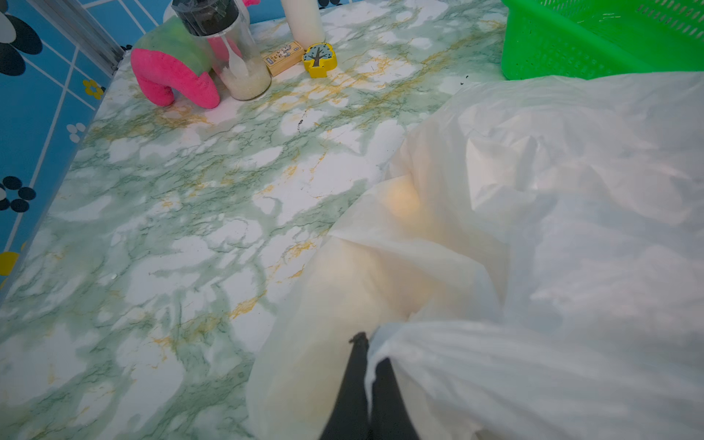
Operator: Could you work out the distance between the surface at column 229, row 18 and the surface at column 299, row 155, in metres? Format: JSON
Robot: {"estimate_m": 0.161}
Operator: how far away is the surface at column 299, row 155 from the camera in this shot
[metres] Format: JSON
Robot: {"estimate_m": 0.301}
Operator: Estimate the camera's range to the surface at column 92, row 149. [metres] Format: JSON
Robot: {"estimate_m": 0.344}
